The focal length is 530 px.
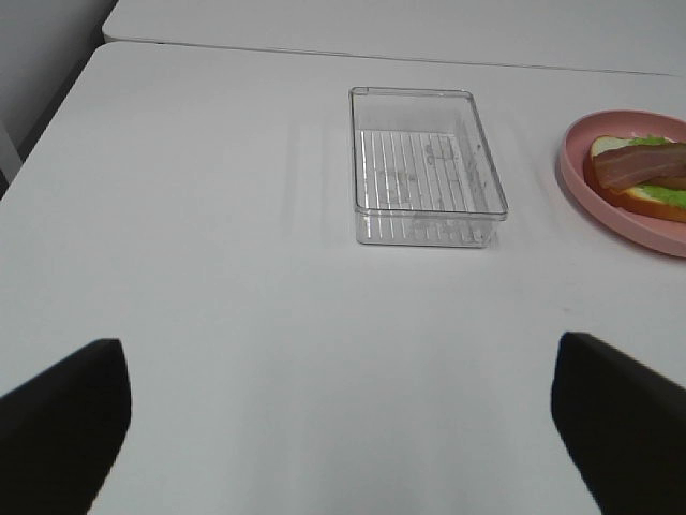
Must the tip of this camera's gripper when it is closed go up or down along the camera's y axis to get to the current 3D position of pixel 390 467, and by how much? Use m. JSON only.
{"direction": "down", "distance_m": 0.120}

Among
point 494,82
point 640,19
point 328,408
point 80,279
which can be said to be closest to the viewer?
point 328,408

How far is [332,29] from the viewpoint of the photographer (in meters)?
0.74

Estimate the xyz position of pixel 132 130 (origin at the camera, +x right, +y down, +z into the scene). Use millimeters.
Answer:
(-221, -109, 564)

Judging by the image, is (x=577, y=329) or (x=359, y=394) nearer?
(x=359, y=394)

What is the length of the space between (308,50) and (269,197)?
280mm

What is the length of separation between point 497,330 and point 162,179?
339 millimetres

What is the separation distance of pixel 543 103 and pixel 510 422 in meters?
0.42

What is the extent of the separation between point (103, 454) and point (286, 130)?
1.645ft

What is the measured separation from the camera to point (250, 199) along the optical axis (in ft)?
1.67

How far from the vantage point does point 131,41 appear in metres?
0.69

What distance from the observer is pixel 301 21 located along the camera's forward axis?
2.459 ft

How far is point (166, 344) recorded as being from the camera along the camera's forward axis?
15.60 inches

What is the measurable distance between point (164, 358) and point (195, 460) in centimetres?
8.0

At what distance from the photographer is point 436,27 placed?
2.519ft

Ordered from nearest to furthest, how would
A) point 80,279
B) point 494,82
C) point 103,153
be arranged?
point 80,279, point 103,153, point 494,82

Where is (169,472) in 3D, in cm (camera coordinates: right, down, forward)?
(-10.7, 15.0, 33.5)

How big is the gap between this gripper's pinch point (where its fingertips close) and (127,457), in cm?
28.0

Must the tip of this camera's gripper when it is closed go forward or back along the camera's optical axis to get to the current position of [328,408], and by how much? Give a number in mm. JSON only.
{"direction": "forward", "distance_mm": 250}

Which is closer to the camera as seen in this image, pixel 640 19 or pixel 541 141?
pixel 541 141

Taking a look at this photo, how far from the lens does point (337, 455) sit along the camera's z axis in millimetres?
348

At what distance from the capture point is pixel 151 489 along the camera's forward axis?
32.7cm

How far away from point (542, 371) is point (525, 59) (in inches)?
18.72

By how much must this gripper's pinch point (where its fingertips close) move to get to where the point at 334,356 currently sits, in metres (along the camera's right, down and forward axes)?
(-0.004, 0.061, 0.278)

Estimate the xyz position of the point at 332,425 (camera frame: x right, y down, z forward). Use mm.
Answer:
(-6, 131, 362)

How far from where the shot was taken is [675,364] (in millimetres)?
417

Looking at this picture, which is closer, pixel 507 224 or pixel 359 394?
pixel 359 394
